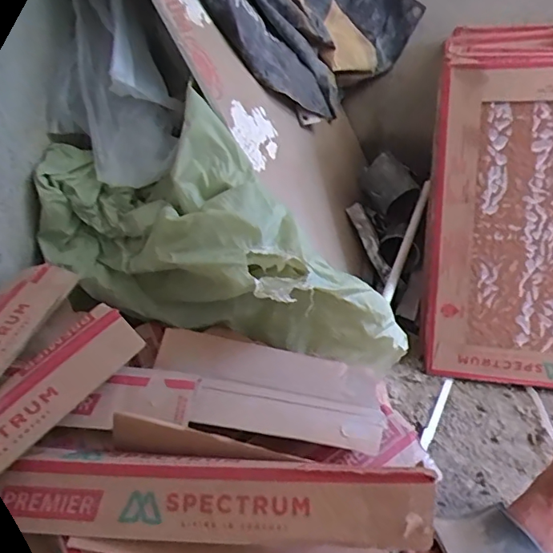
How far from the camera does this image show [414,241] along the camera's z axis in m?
1.049

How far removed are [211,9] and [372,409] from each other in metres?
0.664

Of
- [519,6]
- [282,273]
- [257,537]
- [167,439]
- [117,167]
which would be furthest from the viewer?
[519,6]

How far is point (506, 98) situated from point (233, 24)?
458 millimetres

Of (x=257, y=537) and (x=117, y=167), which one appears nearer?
(x=257, y=537)

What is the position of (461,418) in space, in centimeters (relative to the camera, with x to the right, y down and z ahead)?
(28.6, 22.0, 81.5)

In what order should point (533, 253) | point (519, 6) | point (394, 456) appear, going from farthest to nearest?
point (519, 6)
point (533, 253)
point (394, 456)

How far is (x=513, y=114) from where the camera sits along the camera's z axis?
0.844 meters

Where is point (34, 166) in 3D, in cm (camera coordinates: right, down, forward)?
(-34.3, -15.6, 74.6)

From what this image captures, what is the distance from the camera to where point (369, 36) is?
4.105ft

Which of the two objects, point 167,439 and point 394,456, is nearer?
point 167,439

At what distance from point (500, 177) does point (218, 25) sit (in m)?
0.519

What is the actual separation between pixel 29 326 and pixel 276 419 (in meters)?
0.295

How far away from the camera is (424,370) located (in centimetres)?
91.5

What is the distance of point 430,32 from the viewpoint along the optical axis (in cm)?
124.0

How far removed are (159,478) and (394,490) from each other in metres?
0.204

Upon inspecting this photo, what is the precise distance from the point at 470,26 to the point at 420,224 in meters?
0.513

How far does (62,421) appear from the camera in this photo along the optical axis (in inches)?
20.43

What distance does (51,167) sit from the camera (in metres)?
0.740

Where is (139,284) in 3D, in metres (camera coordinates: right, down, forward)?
(-0.186, 0.011, 0.717)

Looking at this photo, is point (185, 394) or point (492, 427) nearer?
point (185, 394)

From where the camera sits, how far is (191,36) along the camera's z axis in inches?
29.77

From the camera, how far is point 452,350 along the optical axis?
0.886m
